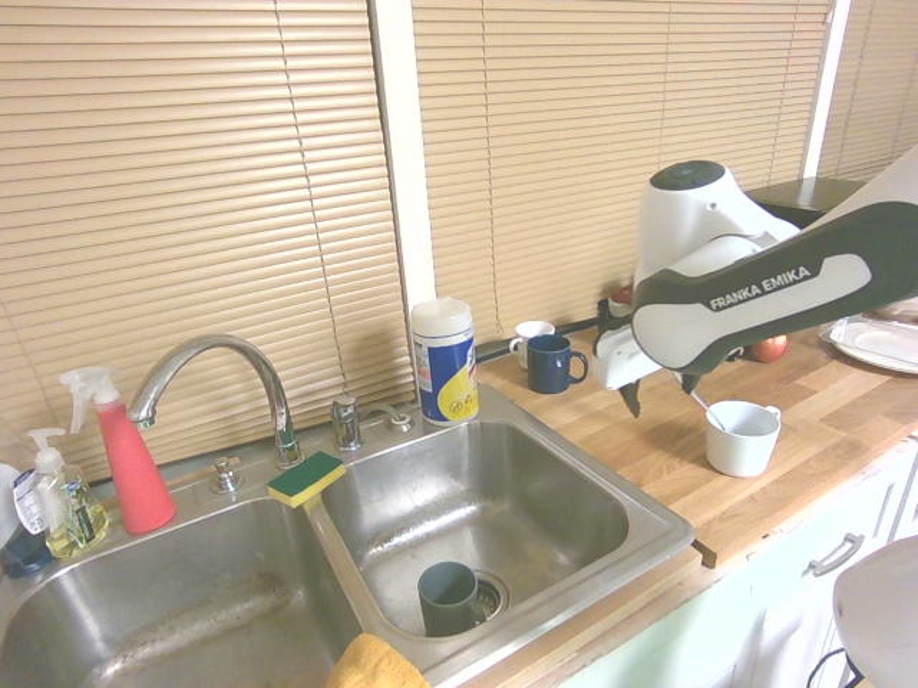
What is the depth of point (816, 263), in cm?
38.9
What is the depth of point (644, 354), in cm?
68.0
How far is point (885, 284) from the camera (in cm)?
36.5
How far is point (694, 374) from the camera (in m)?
0.760
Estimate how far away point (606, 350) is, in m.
0.664
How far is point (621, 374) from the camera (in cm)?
68.7
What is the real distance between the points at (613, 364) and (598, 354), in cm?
2.0
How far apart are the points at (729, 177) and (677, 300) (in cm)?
14.8
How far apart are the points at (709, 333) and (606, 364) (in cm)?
20.1
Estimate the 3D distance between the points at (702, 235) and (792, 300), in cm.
15.8
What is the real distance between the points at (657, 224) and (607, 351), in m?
0.162
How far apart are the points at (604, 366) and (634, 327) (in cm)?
5.7
